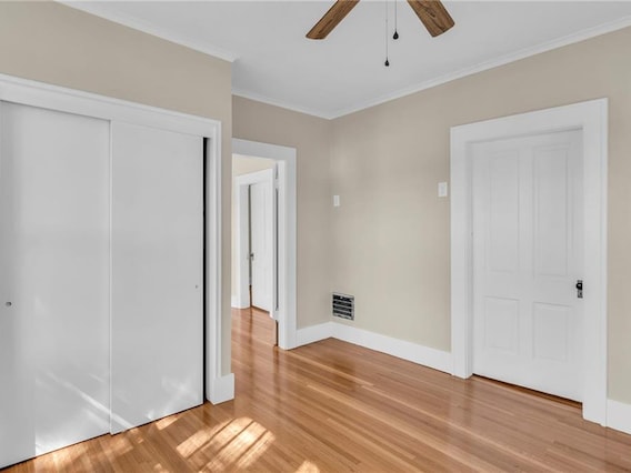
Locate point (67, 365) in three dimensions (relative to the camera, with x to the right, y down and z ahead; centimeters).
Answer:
(-155, 81, 238)

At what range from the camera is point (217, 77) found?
117 inches

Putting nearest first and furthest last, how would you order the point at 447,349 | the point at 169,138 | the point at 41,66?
the point at 41,66
the point at 169,138
the point at 447,349

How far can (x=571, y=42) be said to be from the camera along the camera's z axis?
2746 mm

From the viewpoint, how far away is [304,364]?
3802 mm

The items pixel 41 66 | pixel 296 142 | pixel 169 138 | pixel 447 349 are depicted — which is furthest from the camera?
pixel 296 142

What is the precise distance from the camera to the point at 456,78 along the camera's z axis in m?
3.44

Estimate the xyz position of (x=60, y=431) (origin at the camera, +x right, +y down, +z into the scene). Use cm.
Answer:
(-158, 121, 236)

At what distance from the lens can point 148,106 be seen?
2641mm

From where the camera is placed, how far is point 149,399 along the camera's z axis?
2.69 metres

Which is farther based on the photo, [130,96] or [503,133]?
[503,133]

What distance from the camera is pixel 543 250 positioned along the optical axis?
10.0ft

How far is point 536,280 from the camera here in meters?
3.10

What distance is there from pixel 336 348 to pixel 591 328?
247 cm

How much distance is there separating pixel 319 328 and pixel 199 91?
2.95 m

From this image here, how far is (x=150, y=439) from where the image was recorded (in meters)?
2.49

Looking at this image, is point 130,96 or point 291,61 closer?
point 130,96

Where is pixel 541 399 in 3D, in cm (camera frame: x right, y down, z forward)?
(181, 130, 299)

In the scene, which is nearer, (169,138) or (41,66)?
(41,66)

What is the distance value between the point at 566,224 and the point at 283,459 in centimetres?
268

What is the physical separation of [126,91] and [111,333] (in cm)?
162

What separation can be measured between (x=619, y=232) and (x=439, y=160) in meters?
1.55

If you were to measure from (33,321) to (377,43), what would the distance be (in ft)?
9.76
